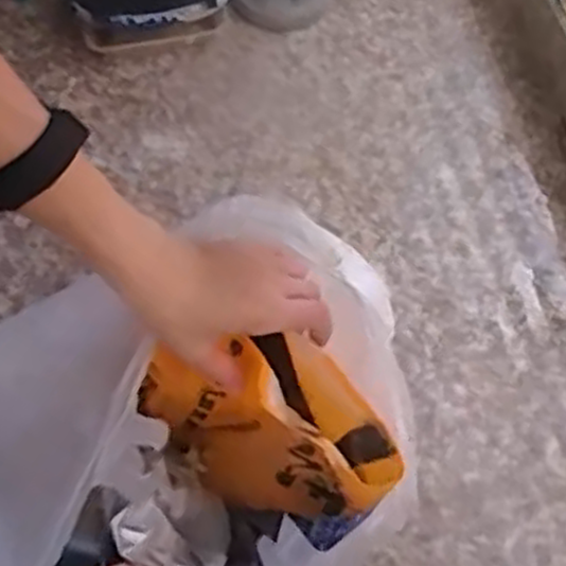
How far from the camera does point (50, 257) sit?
81.5 centimetres

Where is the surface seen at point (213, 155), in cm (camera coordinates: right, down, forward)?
(-7.5, -13.9, 86.1)

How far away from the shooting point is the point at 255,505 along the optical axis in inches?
26.52

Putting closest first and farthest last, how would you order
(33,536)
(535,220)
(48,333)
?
(33,536) < (48,333) < (535,220)

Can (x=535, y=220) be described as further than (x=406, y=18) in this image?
No

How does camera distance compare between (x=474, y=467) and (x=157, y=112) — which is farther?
(x=157, y=112)

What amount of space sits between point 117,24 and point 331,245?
0.544 m

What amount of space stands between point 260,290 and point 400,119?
44.1 cm

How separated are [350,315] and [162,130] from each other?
14.89 inches

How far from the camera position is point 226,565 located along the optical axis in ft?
2.287

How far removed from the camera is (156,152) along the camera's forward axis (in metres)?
0.861

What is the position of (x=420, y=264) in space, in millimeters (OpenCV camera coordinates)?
(139, -21, 814)

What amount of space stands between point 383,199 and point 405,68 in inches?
7.47

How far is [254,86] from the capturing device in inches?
35.92

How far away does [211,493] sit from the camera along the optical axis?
2.200 feet

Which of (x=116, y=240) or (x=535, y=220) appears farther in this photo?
(x=535, y=220)

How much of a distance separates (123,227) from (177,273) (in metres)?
0.043

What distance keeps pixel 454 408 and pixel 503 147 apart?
0.302 metres

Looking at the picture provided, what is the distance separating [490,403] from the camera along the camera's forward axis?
76.3 cm

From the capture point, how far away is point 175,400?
0.644 metres

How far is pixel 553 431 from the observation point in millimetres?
751

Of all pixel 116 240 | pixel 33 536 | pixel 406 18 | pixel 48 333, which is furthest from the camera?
pixel 406 18

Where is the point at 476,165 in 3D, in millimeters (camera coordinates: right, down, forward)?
(214, -130, 871)
